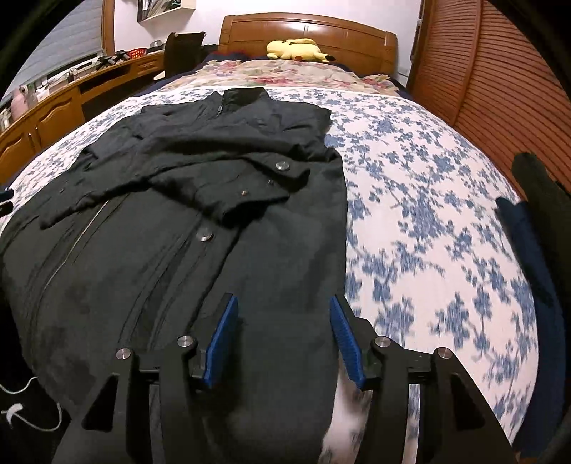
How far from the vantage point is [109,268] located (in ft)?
0.487

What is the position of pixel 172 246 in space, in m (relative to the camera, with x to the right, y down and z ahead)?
(-0.091, 0.006, 0.168)

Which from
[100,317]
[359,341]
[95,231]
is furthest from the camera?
[95,231]

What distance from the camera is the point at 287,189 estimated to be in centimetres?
20.7

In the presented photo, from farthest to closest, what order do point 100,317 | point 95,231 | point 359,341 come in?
point 95,231
point 100,317
point 359,341

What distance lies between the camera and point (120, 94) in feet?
3.105

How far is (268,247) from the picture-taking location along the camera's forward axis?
169mm

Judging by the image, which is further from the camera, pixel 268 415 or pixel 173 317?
pixel 173 317

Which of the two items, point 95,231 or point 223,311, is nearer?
point 223,311

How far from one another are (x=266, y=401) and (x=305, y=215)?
14.5 centimetres

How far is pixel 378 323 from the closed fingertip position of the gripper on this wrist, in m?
0.075

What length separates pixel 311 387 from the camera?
0.105 m

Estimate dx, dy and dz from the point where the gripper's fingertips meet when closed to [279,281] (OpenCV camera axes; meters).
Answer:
(-0.003, -0.008, 0.020)

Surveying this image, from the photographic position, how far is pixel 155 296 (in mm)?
138

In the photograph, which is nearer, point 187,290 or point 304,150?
point 187,290

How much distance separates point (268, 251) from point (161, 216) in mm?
114

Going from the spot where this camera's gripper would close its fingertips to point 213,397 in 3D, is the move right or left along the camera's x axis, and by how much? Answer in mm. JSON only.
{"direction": "left", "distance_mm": 39}

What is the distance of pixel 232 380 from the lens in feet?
0.345

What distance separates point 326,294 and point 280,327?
0.039 metres

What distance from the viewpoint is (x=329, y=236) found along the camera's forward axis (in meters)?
0.175

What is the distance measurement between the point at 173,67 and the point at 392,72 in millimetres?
1522

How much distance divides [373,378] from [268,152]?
224 mm

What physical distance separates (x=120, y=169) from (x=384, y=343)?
33.1 cm

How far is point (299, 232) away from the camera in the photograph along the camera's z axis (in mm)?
176

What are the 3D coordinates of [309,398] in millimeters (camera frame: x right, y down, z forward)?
(15, 90, 100)

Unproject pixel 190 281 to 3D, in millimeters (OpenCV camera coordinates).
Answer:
(-65, 30, 147)

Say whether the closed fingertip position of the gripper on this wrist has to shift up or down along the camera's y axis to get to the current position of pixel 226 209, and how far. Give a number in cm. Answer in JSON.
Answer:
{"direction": "up", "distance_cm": 6.1}
